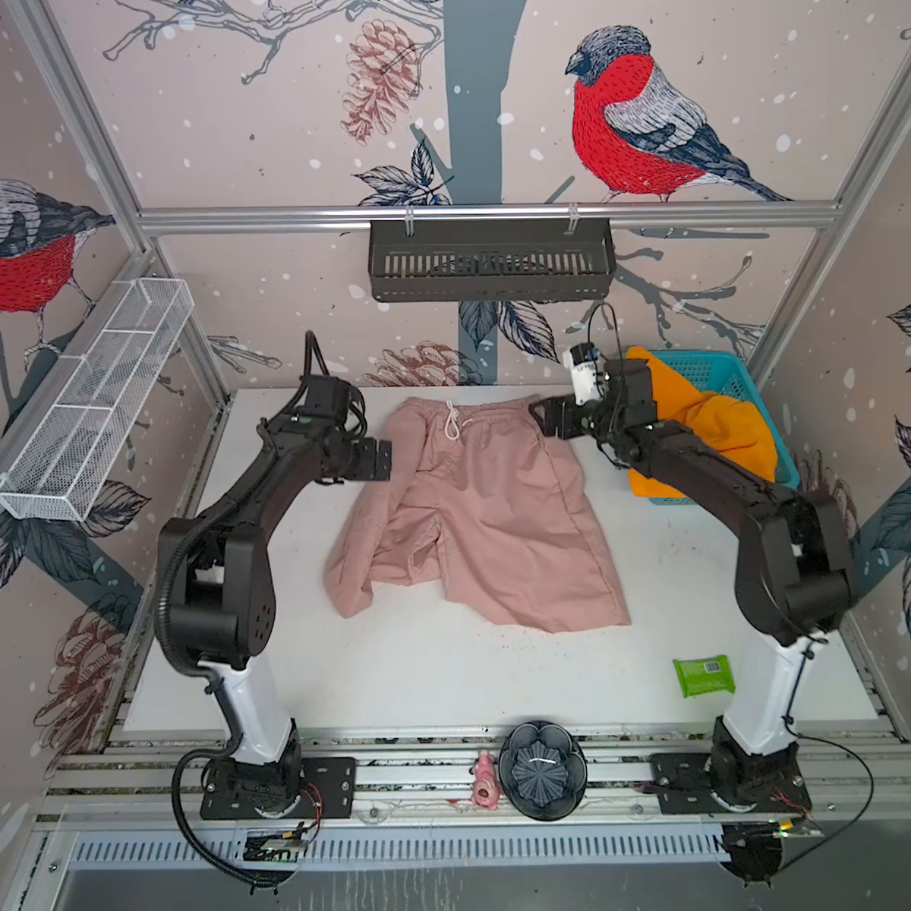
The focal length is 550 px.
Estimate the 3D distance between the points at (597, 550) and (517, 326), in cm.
48.8
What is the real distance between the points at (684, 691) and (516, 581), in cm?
29.2
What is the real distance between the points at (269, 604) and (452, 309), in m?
0.737
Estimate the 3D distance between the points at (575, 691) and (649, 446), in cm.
39.9
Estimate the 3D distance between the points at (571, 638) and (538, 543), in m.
0.159
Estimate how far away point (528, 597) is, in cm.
90.0
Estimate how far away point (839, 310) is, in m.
0.981
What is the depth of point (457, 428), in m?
1.130
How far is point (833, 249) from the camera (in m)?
0.969
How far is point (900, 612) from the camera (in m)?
0.834
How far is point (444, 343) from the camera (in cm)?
118.6
